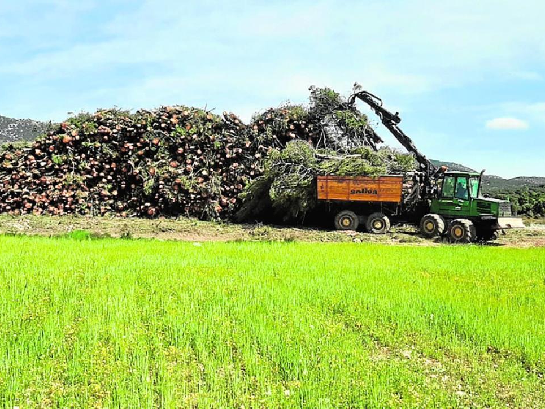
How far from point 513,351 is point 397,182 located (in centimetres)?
1175

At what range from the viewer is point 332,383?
11.7ft

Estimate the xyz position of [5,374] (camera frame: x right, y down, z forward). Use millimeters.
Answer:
(-1801, 1150, 3427)

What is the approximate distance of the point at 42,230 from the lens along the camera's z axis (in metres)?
13.8

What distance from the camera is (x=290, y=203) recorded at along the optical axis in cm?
1672

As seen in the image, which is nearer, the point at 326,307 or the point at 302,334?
the point at 302,334

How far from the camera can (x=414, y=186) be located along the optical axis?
16.7 m

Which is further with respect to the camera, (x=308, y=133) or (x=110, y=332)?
(x=308, y=133)

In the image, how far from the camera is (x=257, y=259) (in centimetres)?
849

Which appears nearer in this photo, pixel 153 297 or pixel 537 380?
pixel 537 380

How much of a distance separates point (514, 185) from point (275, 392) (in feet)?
191

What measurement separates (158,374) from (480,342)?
9.23 feet

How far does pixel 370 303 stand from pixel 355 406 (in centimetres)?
232

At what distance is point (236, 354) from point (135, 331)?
3.15 feet

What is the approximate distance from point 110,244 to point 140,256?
2.19 meters

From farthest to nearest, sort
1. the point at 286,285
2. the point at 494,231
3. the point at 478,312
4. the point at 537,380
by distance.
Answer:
1. the point at 494,231
2. the point at 286,285
3. the point at 478,312
4. the point at 537,380

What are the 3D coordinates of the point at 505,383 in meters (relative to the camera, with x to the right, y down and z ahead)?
(1.71, 1.32, 3.73)

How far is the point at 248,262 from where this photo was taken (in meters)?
8.08

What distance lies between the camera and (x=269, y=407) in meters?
3.21

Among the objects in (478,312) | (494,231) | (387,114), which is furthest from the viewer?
(387,114)

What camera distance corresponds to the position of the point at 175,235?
1394 cm

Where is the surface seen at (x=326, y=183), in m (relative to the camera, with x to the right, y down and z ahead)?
(1.70, -0.65, 16.03)

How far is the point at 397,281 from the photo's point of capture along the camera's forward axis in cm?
683
